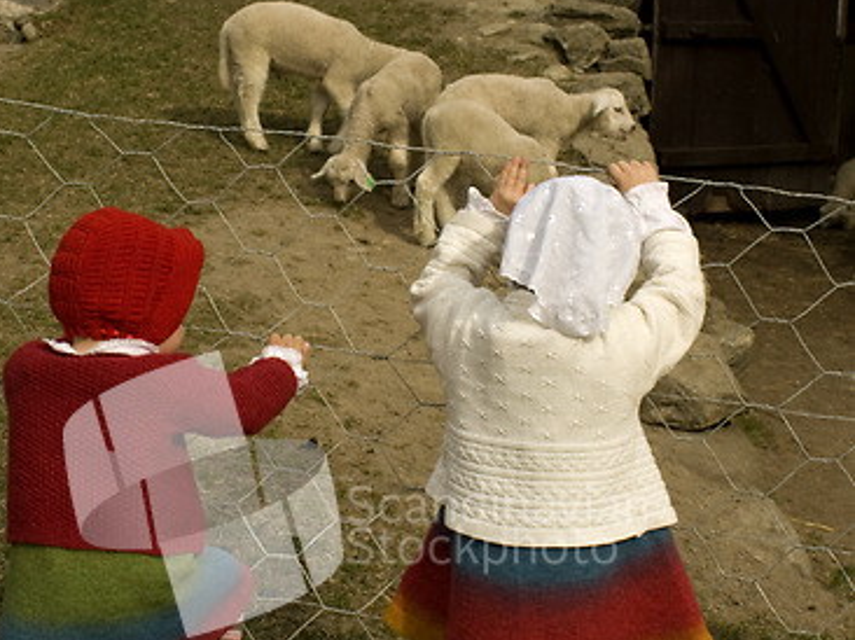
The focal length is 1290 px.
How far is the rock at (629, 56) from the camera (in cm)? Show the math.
Endpoints: (601, 59), (651, 59)
Physical span ~ 29.1 cm
Span in the image = 651 - 601 = 50 px
Depth = focal length * physical span / span in the image = 1290 * 29.1 / 50 = 750.8 cm
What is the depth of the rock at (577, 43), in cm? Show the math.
Endpoints: (546, 40), (610, 41)
Physical span ~ 37.2 cm
Span in the image = sqrt((610 - 546)**2 + (41 - 40)**2) = 64 px
Depth = focal length * physical span / span in the image = 1290 * 37.2 / 64 = 749.8 cm
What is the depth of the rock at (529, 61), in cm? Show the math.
Endpoints: (508, 56), (557, 64)
Physical span ~ 28.8 cm
Span in the image = sqrt((557 - 508)**2 + (64 - 56)**2) = 50 px
Depth = focal length * physical span / span in the image = 1290 * 28.8 / 50 = 743.0 cm
